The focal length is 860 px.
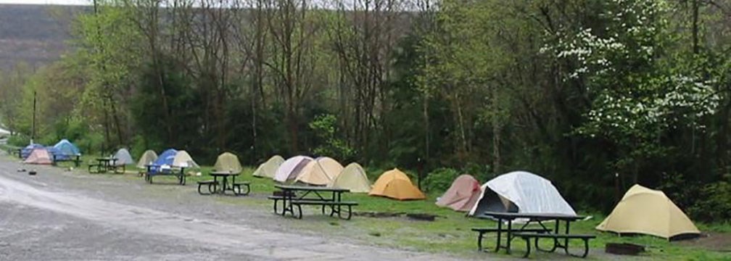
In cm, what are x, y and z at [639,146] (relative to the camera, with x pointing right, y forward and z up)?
(689, 2161, -39)

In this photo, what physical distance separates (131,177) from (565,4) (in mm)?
20311

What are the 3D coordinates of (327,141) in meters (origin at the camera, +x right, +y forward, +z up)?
(-2.00, 45.19, -0.59)

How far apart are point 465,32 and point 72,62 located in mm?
37693

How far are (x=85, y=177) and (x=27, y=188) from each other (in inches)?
276

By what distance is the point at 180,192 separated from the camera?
1085 inches

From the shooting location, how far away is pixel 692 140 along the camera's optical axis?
21797 mm

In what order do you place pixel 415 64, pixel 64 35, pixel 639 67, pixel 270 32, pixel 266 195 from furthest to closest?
pixel 64 35, pixel 270 32, pixel 415 64, pixel 266 195, pixel 639 67

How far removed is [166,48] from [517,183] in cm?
3583

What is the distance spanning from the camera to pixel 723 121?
21.5 metres

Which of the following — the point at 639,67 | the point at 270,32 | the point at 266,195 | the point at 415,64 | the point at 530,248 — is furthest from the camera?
the point at 270,32

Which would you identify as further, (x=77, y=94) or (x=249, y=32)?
(x=77, y=94)

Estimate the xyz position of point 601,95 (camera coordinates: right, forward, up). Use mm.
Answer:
(5859, 21375, 873)

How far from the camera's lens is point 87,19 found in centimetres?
5234

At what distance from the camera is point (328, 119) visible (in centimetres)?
4503

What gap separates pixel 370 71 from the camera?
43.9 metres

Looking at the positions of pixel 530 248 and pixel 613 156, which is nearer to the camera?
pixel 530 248

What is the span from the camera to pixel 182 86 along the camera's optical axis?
5016 centimetres

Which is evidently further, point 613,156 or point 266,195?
point 266,195

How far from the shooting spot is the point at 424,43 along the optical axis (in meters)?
33.9

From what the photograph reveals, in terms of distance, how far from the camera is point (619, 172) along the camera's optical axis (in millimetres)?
22438

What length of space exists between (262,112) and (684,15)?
98.3ft

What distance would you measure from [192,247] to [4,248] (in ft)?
9.28
